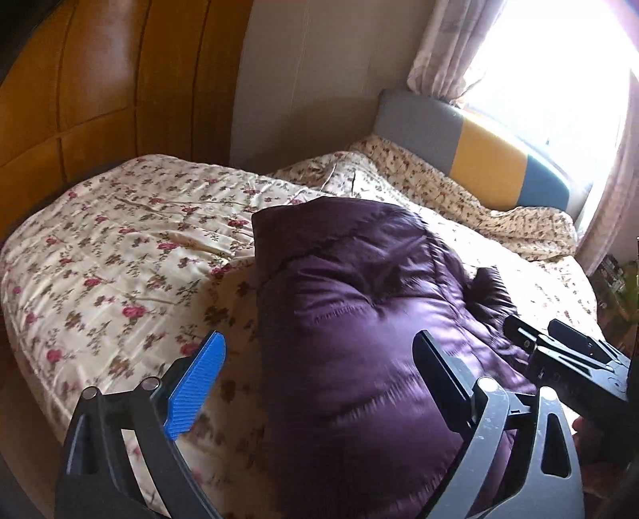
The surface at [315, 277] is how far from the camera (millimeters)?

163 mm

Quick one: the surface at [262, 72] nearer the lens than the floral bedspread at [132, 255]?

nope

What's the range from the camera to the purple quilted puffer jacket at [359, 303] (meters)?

0.148 m

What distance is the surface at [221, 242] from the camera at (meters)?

0.303 m

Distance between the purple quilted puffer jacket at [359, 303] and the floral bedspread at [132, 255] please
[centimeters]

30.1 cm

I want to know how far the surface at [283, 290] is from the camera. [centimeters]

16.9 cm

